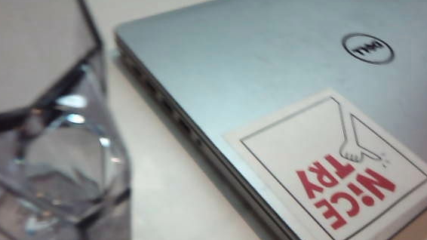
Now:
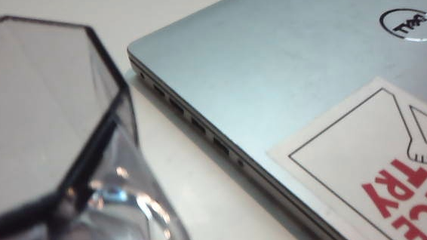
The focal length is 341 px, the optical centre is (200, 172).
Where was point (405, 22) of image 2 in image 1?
[363, 46]
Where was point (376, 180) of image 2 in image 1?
[309, 168]
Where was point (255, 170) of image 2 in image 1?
[210, 149]
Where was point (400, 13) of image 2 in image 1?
[361, 38]
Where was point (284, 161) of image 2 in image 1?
[235, 144]
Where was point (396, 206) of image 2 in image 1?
[321, 191]
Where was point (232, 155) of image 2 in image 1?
[193, 135]
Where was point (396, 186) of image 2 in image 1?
[324, 175]
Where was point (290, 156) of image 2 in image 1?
[242, 141]
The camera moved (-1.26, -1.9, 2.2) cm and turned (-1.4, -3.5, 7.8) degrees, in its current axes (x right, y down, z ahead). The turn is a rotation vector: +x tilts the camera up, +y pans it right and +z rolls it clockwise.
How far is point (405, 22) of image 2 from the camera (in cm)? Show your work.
Same point in image 1: (363, 46)
Lens distortion: small
Without the rotation = (363, 46) rotated by (1.4, 3.5, -7.8) degrees = (371, 9)
Parallax in x = 371 - 405 = -34 px
Pixels from centre = 371 - 200 = 171 px
Depth = (focal length · move right - pixels from centre · move ahead) / parallax = (341 · (-1.26) - 171 · 2.2) / (-34) = (-429.66 - 376.2) / (-34) = -805.86 / (-34) = 23.7 cm
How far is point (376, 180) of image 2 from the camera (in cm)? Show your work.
Same point in image 1: (309, 168)
Lens distortion: small
Without the rotation = (309, 168) rotated by (1.4, 3.5, -7.8) degrees = (330, 143)
Parallax in x = 330 - 376 = -46 px
Pixels from centre = 330 - 200 = 130 px
Depth = (focal length · move right - pixels from centre · move ahead) / parallax = (341 · (-1.26) - 130 · 2.2) / (-46) = (-429.66 - 286) / (-46) = -715.66 / (-46) = 15.6 cm
